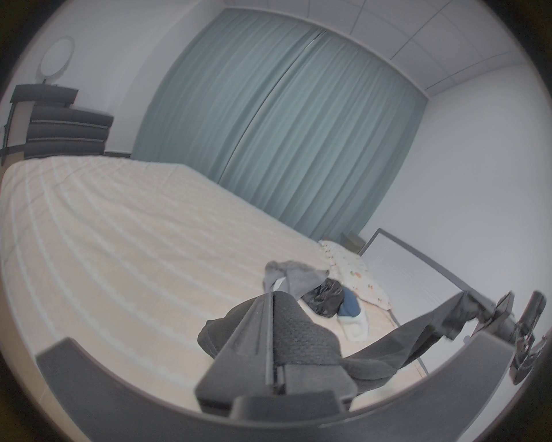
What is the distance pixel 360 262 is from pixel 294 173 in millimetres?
1057

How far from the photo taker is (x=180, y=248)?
0.41 m

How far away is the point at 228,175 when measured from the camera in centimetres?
154.6

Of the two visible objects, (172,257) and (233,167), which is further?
(233,167)

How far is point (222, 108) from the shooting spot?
1.36 metres

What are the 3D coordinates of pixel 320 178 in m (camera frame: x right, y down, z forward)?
(0.466, -0.442, 1.490)

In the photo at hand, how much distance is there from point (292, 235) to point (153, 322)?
104.5cm

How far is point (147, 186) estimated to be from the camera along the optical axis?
57.6cm

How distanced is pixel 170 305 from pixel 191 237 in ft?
0.92

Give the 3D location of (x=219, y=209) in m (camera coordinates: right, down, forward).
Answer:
(-0.326, -0.065, 0.830)

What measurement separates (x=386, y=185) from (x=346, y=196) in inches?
21.09

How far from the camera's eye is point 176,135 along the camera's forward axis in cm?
146.0

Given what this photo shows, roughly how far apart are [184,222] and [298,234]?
94.8 centimetres

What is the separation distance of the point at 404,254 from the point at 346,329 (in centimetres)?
82.5

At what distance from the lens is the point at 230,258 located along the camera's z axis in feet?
1.69

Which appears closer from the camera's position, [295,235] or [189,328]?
[189,328]

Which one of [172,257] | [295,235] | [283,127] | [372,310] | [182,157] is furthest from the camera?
[182,157]

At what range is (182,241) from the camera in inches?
17.42

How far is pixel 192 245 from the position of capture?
0.46m

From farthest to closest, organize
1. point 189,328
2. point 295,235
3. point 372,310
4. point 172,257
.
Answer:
point 295,235 > point 372,310 > point 172,257 > point 189,328

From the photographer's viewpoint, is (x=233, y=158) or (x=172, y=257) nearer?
(x=172, y=257)

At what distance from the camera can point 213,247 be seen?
1.687 feet

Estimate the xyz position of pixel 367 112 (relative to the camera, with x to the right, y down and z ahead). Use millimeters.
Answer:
(1024, -1205, 1262)
